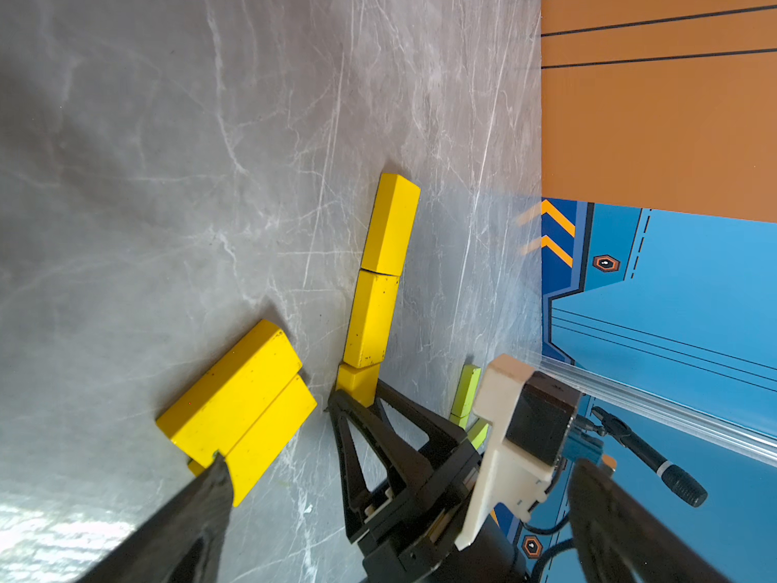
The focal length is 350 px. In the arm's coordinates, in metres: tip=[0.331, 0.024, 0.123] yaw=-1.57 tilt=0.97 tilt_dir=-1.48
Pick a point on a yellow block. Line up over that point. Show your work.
Yellow block: at (395, 205)
Going straight down, the gripper lands at: (199, 347)
Error right in the image ≈ 0.125 m
Error up in the image ≈ 0.041 m
Image right, in the arm's axes = (cos(yaw), sin(yaw)) = (cos(-1.57), sin(-1.57)) = (0.001, -1.000)
Image up, in the arm's axes = (-sin(yaw), cos(yaw)) = (1.000, 0.001)
Move = error right × image right + error up × image up = 0.125 × (0.001, -1.000) + 0.041 × (1.000, 0.001) = (0.041, -0.125) m
Target = tip + move = (0.331, 0.024) + (0.041, -0.125) = (0.372, -0.101) m
Length of the move = √(0.041² + (-0.125)²) = 0.132 m
Lined up before the move (within 0.02 m)? 0.132 ≥ 0.02, so no
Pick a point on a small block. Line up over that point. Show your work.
Small block: at (371, 319)
Going straight down, the gripper lands at: (199, 347)
Error right in the image ≈ 0.099 m
Error up in the image ≈ -0.026 m, ignoring height (the point only appears above the landing spot because of the viewpoint)
Image right, in the arm's axes = (cos(yaw), sin(yaw)) = (cos(-1.57), sin(-1.57)) = (0.001, -1.000)
Image up, in the arm's axes = (-sin(yaw), cos(yaw)) = (1.000, 0.001)
Move = error right × image right + error up × image up = 0.099 × (0.001, -1.000) + (-0.026) × (1.000, 0.001) = (-0.026, -0.099) m
Target = tip + move = (0.331, 0.024) + (-0.026, -0.099) = (0.305, -0.075) m
Length of the move = √((-0.026)² + (-0.099)²) = 0.102 m
Lined up before the move (within 0.02 m)? 0.102 ≥ 0.02, so no
